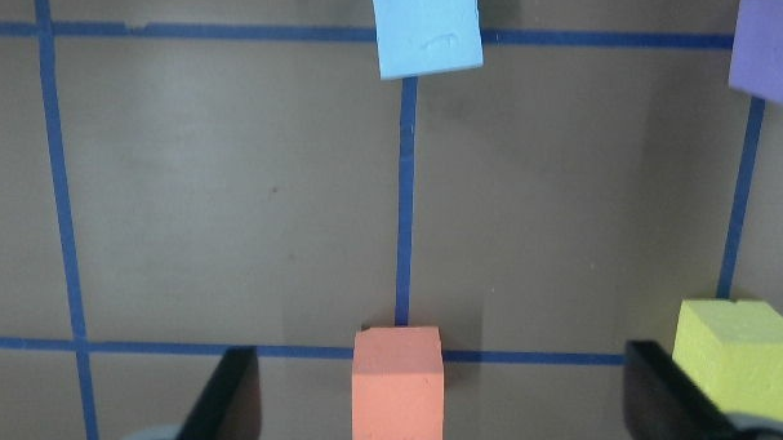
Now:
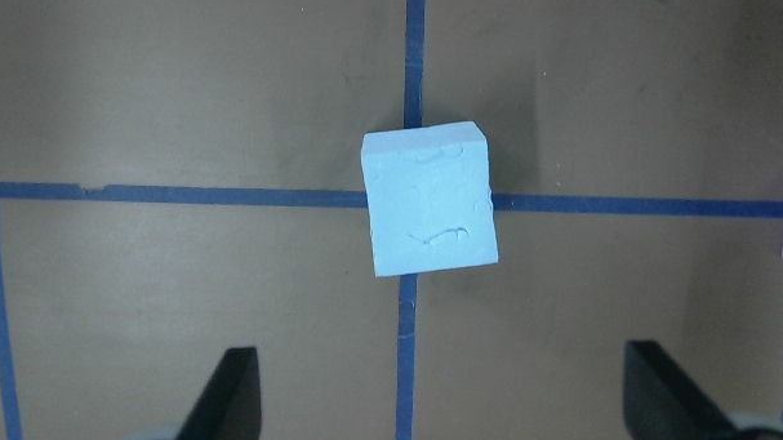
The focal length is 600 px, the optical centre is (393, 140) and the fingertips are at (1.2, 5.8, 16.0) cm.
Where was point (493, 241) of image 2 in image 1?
[479, 47]
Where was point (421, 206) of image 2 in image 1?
[419, 14]
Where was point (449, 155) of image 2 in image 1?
out of view
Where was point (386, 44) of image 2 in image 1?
out of view
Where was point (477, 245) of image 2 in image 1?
[466, 50]
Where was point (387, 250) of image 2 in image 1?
[390, 55]
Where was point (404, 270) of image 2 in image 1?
[405, 72]
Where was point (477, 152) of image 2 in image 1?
out of view
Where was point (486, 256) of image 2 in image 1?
[474, 59]
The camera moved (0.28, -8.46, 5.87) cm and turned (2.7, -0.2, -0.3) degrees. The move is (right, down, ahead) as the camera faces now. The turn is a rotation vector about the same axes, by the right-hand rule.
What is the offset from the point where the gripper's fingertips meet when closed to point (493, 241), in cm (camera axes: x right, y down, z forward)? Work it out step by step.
In image 1: (479, 47)
Lens distortion: small
With the camera's turn undone = (479, 47) rotated by (-2.7, 0.2, 0.3) degrees = (481, 76)
Shift in y = 76 − 241 = -165 px
Pixels from centre = 76 − 140 = -64 px
Depth = (focal length × move down − pixels from centre × move ahead) / shift = (600 × (-8.46) − (-64) × 5.87) / (-165) = (-5076 − (-375.68)) / (-165) = -4700.32 / (-165) = 28.5 cm
Right of the camera = (x − centre x) × depth / focal length = (493 − 393) × 28.5 / 600 = 4.8 cm
Down from the camera = (y − centre y) × depth / focal length = (241 − 140) × 28.5 / 600 = 4.8 cm
From the fingertips = (right, down, depth) − fingertips = (4.8, 4.8, 28.5) − (1.2, 5.8, 16.0) = (3.6, -1.0, 12.5) cm
Between the fingers? no
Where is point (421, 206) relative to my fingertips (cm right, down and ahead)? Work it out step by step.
In image 1: (419, 14)
Lens distortion: small
With the camera's turn undone = (419, 14) rotated by (-2.7, 0.2, 0.3) degrees = (421, 43)
Shift in y = 43 − 206 = -163 px
Pixels from centre = 43 − 140 = -97 px
Depth = (focal length × move down − pixels from centre × move ahead) / shift = (600 × (-8.46) − (-97) × 5.87) / (-163) = (-5076 − (-569.39)) / (-163) = -4506.61 / (-163) = 27.6 cm
Right of the camera = (x − centre x) × depth / focal length = (421 − 393) × 27.6 / 600 = 1.3 cm
Down from the camera = (y − centre y) × depth / focal length = (206 − 140) × 27.6 / 600 = 3.0 cm
From the fingertips = (right, down, depth) − fingertips = (1.3, 3.0, 27.6) − (1.2, 5.8, 16.0) = (0.1, -2.8, 11.6) cm
Between the fingers? no
